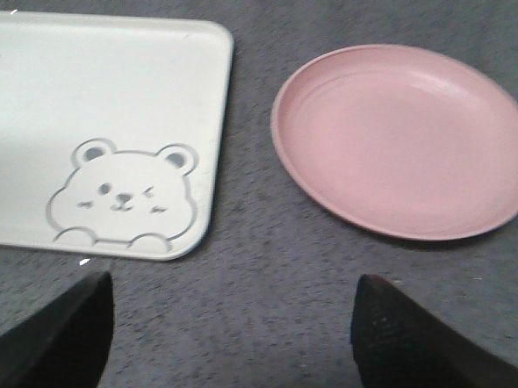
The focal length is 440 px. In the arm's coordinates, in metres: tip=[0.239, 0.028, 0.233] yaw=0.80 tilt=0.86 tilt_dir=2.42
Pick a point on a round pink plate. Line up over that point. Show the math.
Round pink plate: at (396, 135)
Where the gripper would land: (246, 376)
Error right in the picture: about 0.124 m
Error up in the picture: about 0.185 m
Picture right, in the arm's axes = (cos(yaw), sin(yaw)) = (cos(0.80), sin(0.80)) = (0.697, 0.717)
Picture up, in the arm's axes = (-sin(yaw), cos(yaw)) = (-0.717, 0.697)
Move = error right * picture right + error up * picture up = 0.124 * (0.697, 0.717) + 0.185 * (-0.717, 0.697) = (-0.046, 0.218) m
Goal = tip + move = (0.239, 0.028) + (-0.046, 0.218) = (0.193, 0.246) m
Distance to move = sqrt((-0.046)^2 + 0.218^2) = 0.223 m
Lined up to begin with (within 0.02 m)? 0.223 >= 0.02, so no
